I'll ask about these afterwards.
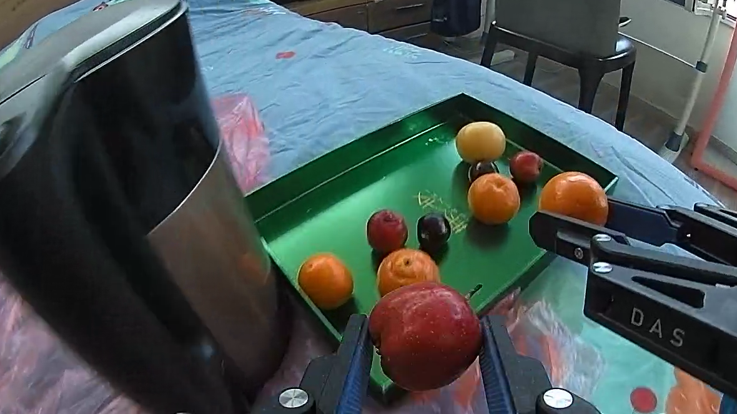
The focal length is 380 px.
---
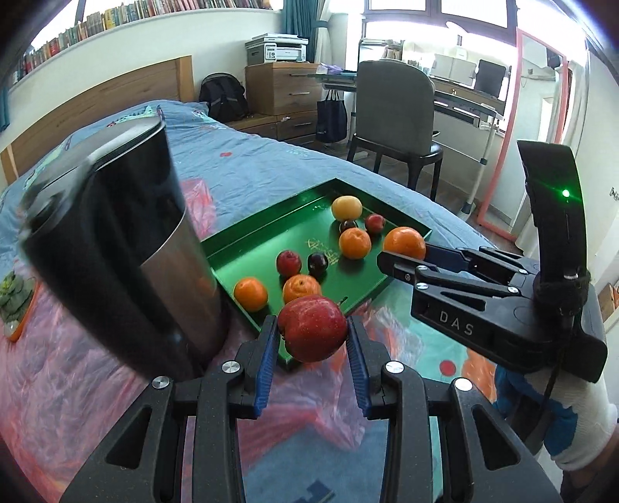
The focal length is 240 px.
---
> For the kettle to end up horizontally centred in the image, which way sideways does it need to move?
right
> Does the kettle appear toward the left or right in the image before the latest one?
left
